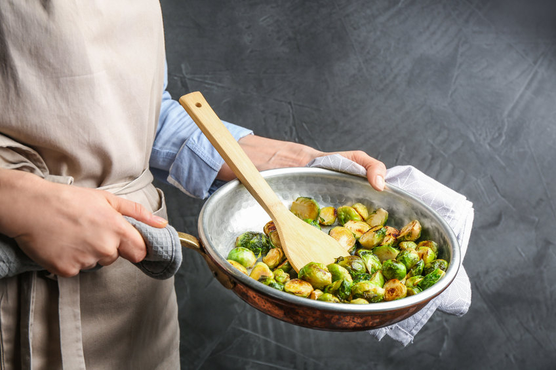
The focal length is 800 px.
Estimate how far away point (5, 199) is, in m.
0.73
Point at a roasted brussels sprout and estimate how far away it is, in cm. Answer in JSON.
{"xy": [254, 242], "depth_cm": 89.8}
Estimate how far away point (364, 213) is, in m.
0.94
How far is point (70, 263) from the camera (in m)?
0.75
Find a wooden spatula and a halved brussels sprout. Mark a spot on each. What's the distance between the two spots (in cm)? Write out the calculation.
Wooden spatula: at (246, 171), depth ≈ 90.7 cm
Halved brussels sprout: at (367, 291), depth ≈ 82.5 cm
Gap in the image plane ≈ 17.8 cm
Depth gap = 90.7 − 82.5 = 8.2 cm
Total distance = √(gap in the image plane² + depth gap²) = √(17.8² + 8.2²) = 19.6 cm
